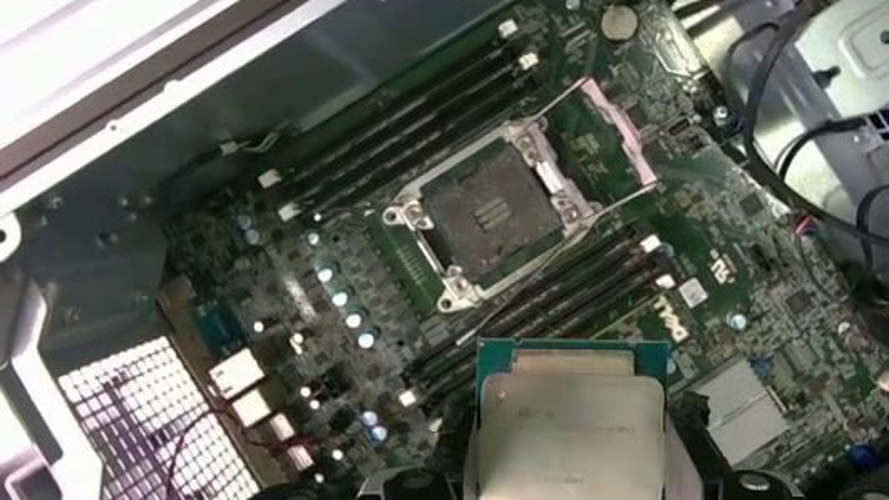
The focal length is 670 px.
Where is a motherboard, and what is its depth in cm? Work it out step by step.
Location: (541, 183)
Endpoints: (282, 463), (755, 184)
Size in pixels = sqrt((755 - 282)^2 + (463 - 184)^2) = 549 px
Physical size ≈ 29.0 cm
Depth = focal length * physical size / size in pixels = 670 * 29.0 / 549 = 35.4 cm
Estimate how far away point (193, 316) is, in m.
0.346
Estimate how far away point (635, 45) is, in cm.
36.6
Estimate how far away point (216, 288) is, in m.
0.356
